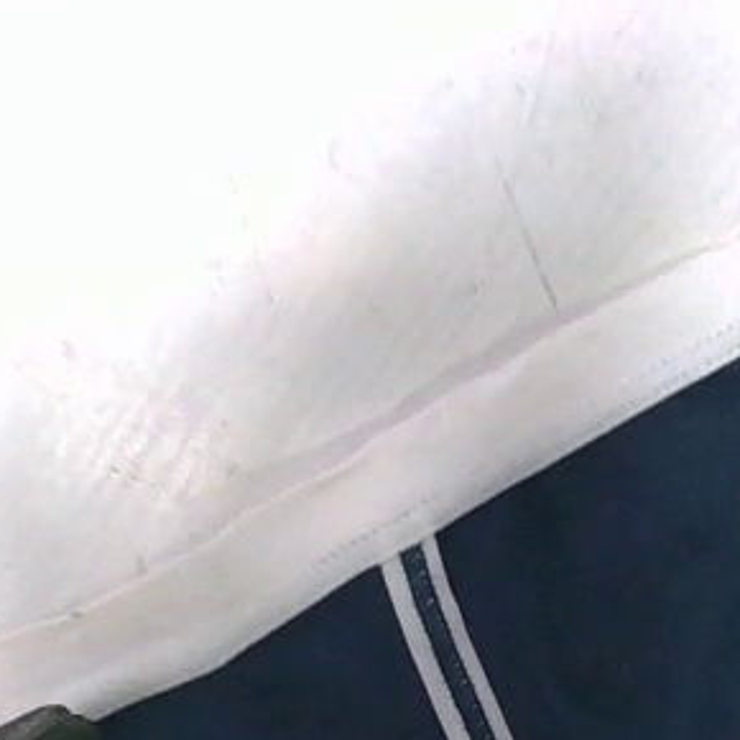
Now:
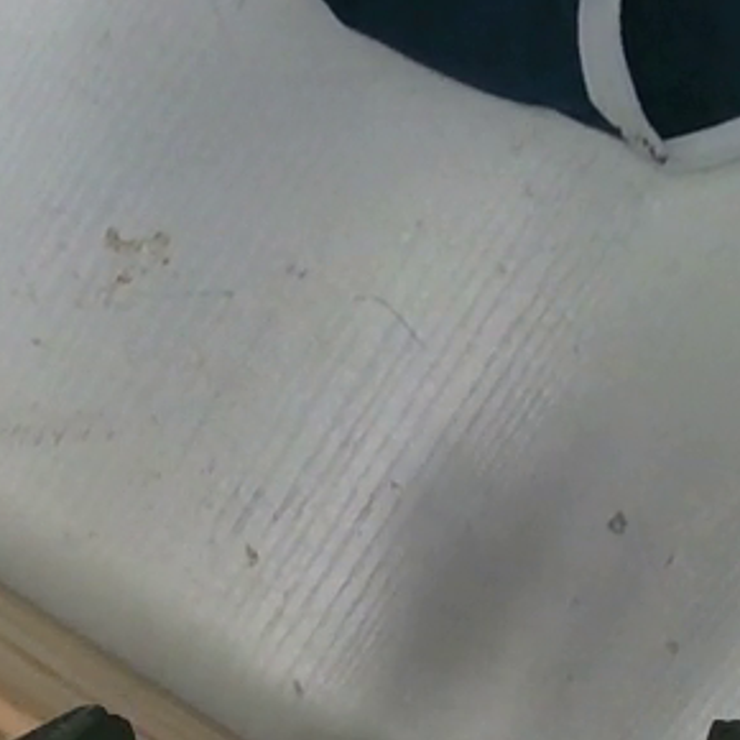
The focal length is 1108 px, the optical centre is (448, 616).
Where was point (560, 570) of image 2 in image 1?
out of view
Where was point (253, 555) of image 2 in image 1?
out of view
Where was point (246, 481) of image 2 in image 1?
out of view
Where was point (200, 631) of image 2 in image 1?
out of view
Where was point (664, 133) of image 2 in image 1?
out of view
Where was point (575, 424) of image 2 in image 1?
out of view
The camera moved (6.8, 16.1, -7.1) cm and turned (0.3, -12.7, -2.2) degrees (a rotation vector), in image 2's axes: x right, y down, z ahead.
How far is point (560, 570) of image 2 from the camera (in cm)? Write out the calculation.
Same point in image 1: out of view, so can't triangulate
Depth ≈ 25.7 cm
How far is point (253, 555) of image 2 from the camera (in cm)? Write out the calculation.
Same point in image 1: out of view, so can't triangulate
Depth ≈ 26.4 cm
